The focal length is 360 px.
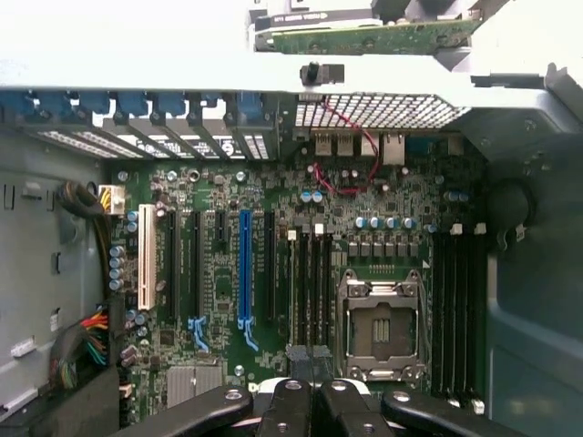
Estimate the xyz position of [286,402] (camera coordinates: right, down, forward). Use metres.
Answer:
(-0.001, 0.045, 0.089)

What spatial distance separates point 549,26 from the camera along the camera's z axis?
324 mm

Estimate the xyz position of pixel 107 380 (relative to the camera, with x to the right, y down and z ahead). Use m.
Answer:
(-0.138, 0.118, 0.266)

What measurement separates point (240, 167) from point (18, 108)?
158mm

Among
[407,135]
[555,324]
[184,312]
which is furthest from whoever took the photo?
[184,312]

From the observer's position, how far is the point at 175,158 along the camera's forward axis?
309mm

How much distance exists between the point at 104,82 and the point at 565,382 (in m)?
0.312

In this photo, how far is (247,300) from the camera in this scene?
29.9cm

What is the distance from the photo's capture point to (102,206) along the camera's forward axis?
27.0cm

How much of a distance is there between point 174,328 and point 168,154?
0.483 feet

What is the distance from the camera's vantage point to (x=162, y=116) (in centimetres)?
19.9

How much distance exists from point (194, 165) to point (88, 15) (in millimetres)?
166

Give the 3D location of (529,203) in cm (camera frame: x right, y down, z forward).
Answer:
(17.1, -1.4, 25.5)

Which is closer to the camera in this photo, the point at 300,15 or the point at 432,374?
the point at 300,15

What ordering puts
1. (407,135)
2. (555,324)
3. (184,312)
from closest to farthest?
(555,324), (407,135), (184,312)

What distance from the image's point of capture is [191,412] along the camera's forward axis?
0.082 meters

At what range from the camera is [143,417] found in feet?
1.001

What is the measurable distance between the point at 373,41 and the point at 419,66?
0.401ft

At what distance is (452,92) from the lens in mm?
170

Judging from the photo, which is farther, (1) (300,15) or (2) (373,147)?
(2) (373,147)

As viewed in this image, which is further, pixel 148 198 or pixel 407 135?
pixel 148 198

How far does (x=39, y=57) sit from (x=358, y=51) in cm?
21.1

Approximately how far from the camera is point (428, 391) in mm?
309
